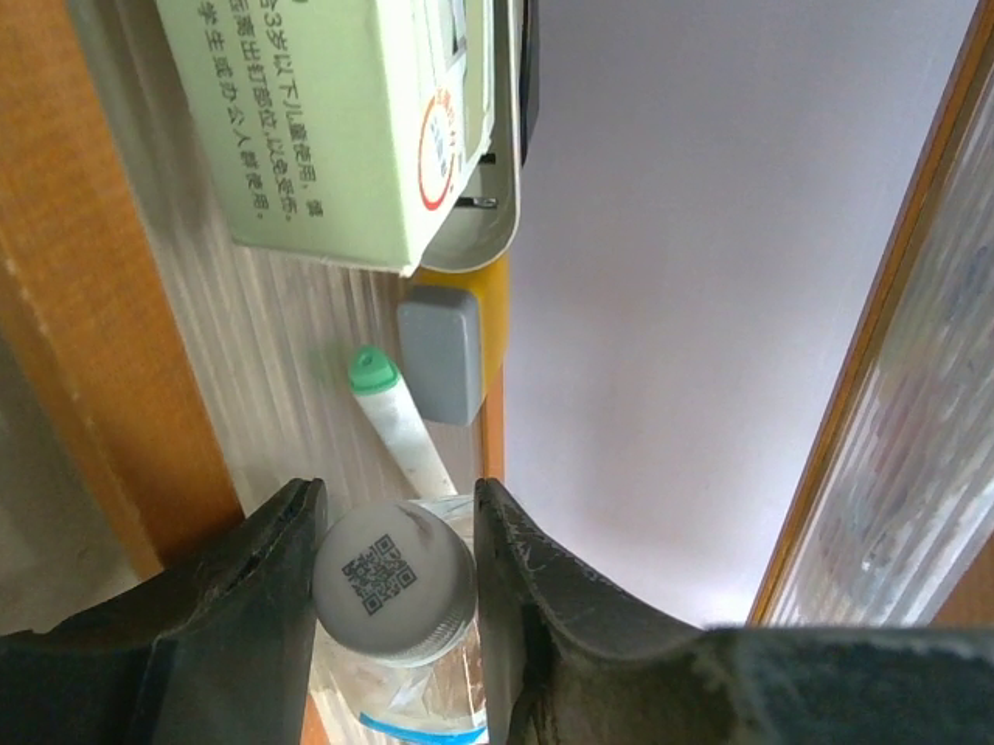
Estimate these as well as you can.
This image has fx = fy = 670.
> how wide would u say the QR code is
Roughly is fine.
1 cm
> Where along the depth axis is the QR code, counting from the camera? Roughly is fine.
13 cm
